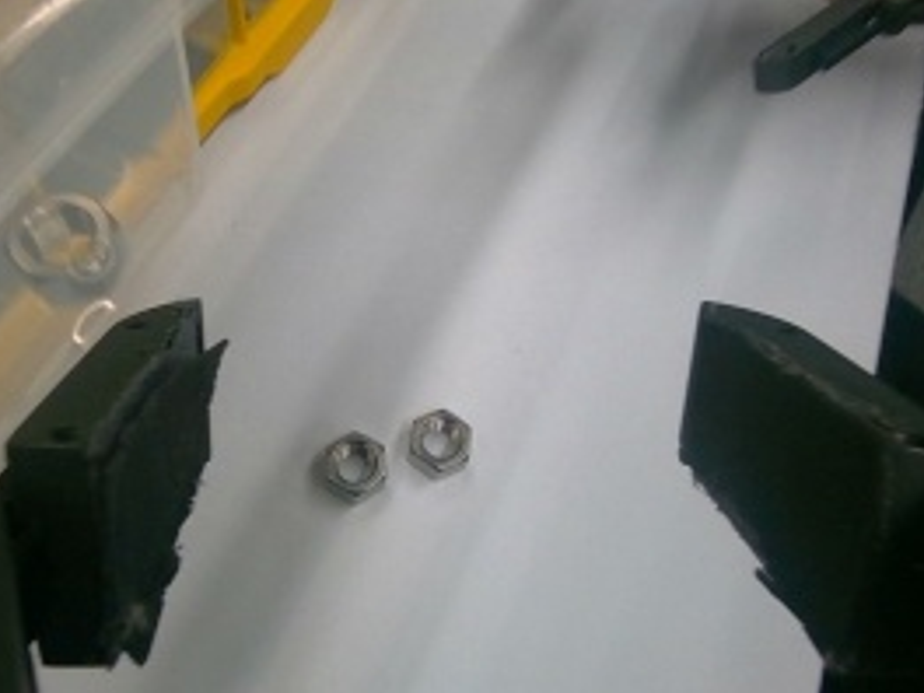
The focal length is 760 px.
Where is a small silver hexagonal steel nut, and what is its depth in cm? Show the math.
Pixel: (439, 435)
Edge pixels: (441, 411), (441, 477)
Apparent size = 477 − 411 = 66 px
True size ≈ 2.3 cm
Distance from the camera = focal length × true size ÷ apparent size = 760 × 2.3 ÷ 66 = 26.5 cm
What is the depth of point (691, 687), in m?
0.24
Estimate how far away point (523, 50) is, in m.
0.37
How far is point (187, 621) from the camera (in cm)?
24.0
